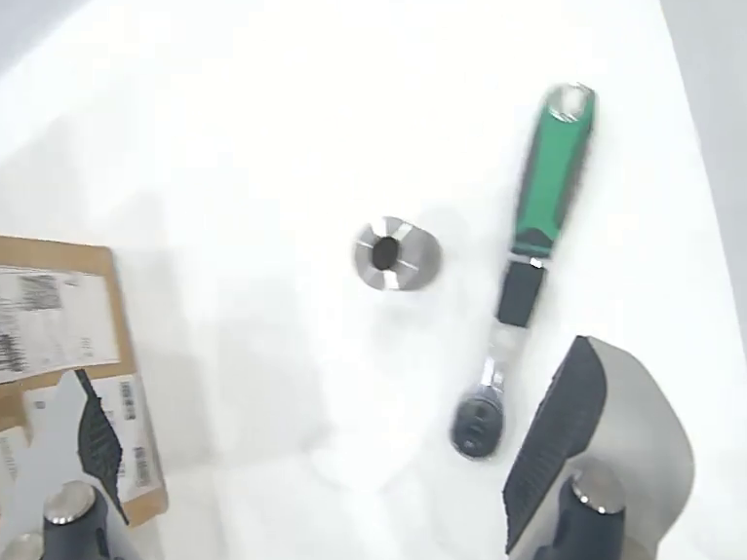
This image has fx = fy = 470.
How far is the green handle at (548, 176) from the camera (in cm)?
24.3
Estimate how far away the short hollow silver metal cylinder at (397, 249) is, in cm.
24.5
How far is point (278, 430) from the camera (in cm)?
35.0
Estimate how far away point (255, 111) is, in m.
0.333
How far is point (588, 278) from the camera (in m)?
0.250
